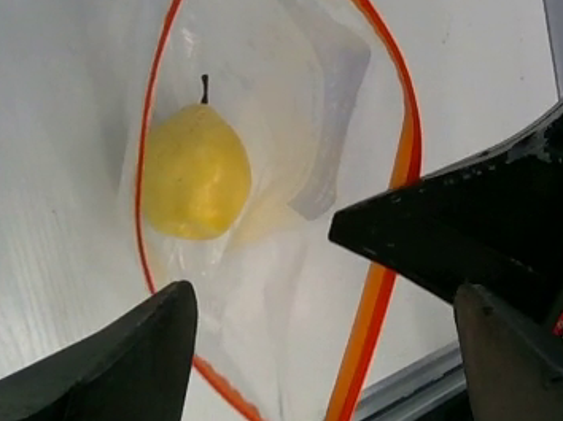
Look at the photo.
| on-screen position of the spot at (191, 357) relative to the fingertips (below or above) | below |
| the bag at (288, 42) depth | 50.7 centimeters |
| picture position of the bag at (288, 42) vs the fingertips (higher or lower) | higher |
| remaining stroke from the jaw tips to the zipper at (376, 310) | 5.0 centimeters |
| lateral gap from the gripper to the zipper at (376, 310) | right 1.7 centimeters |
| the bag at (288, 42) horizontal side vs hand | left |
